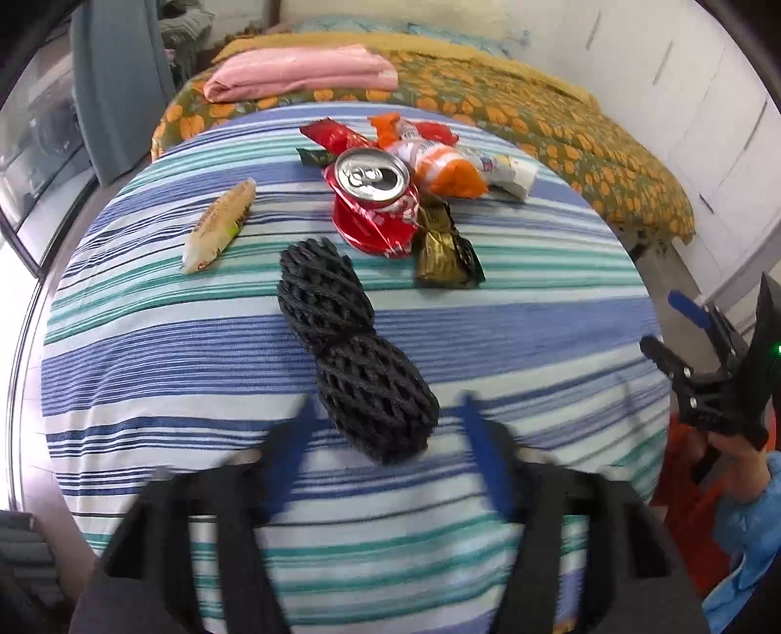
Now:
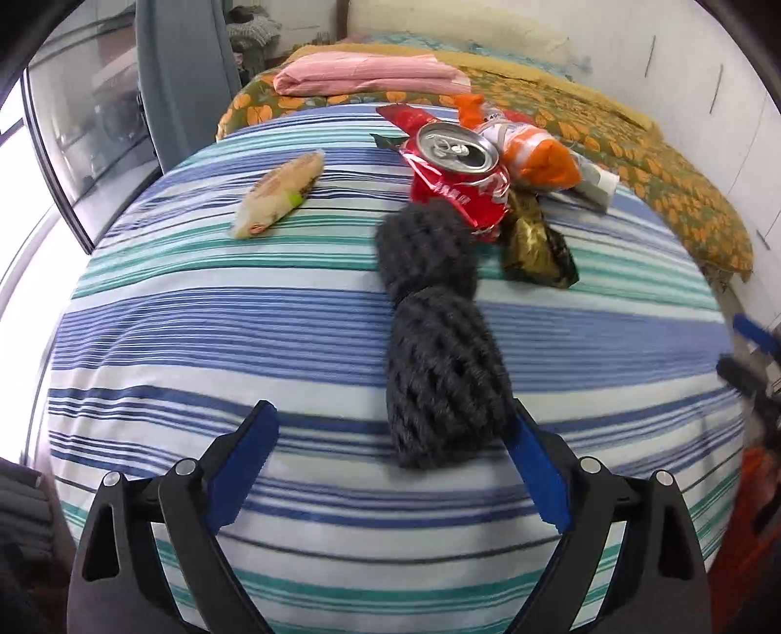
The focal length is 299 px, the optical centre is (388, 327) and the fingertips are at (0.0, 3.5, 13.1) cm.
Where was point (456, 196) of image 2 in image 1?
[372, 217]
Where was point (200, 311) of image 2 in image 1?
[168, 346]
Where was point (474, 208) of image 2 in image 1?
[387, 229]
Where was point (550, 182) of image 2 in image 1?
[458, 195]
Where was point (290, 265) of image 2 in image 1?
[237, 295]
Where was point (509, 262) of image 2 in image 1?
[420, 273]
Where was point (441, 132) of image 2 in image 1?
[358, 157]
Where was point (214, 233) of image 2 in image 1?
[166, 269]
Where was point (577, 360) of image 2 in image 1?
[483, 351]
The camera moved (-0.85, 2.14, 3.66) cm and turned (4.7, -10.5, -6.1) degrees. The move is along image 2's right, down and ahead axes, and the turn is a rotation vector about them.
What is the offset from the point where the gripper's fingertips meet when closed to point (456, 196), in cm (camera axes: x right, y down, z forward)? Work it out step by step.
In image 1: (372, 217)
Lens distortion: too large to triangulate
Depth: about 16.3 cm
Right of the camera: about 4.0 cm
Down from the camera: about -7.8 cm
From the fingertips = (right, down, depth) - fingertips = (4.0, -7.8, 16.3) - (0.0, 3.5, 13.1) = (4.0, -11.3, 3.2) cm
Between the fingers? no
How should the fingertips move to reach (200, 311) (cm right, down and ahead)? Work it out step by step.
In image 1: (168, 346)
Lens distortion: too large to triangulate
Depth: about 14.3 cm
Right of the camera: about -10.5 cm
Down from the camera: about -0.9 cm
From the fingertips = (right, down, depth) - fingertips = (-10.5, -0.9, 14.3) - (0.0, 3.5, 13.1) = (-10.5, -4.4, 1.2) cm
Between the fingers? no
